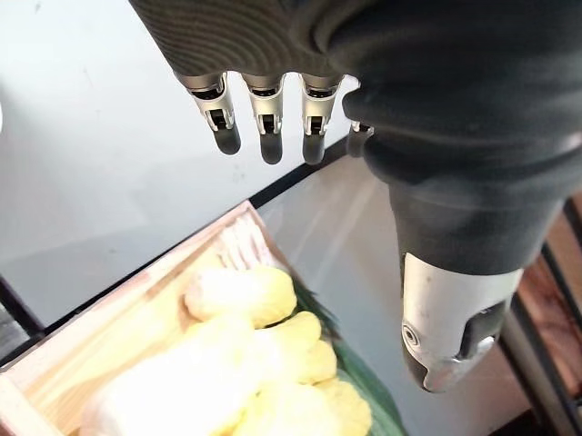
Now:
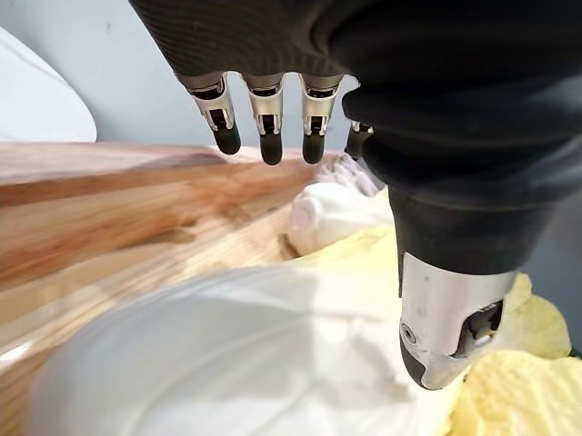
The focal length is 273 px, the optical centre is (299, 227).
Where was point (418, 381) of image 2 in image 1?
on the gripper
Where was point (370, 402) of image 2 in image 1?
out of view
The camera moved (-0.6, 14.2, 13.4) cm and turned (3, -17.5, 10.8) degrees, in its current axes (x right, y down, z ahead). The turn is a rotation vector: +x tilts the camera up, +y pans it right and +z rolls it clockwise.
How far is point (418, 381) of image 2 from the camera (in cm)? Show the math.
Match in image 1: it moves with the camera, so can't triangulate
Depth by eye ≈ 9.5 cm
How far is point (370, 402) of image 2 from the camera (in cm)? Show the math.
Match in image 1: out of view, so can't triangulate
Depth by eye ≈ 11.1 cm
